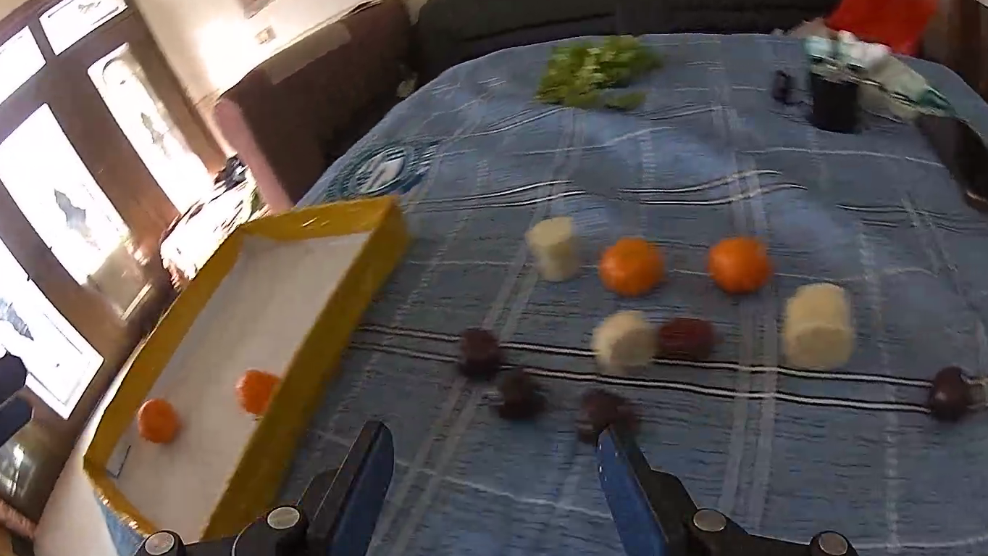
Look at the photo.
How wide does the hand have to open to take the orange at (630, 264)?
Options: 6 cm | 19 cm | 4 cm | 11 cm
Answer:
4 cm
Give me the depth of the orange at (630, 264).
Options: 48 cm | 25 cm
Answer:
25 cm
